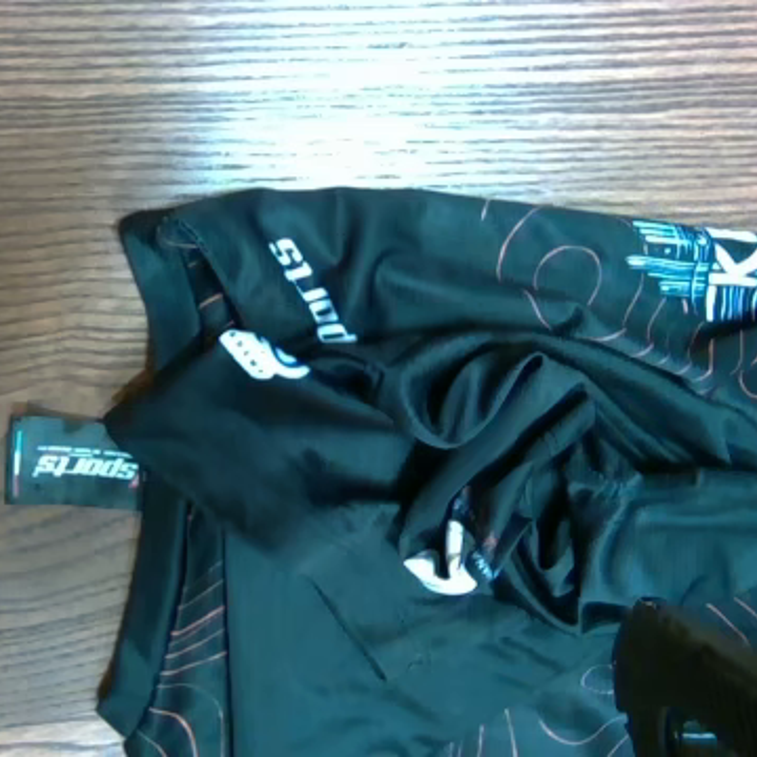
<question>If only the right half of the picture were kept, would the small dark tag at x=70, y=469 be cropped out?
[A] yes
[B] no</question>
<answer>A</answer>
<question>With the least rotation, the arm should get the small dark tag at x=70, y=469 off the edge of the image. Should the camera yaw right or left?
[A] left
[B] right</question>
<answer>B</answer>
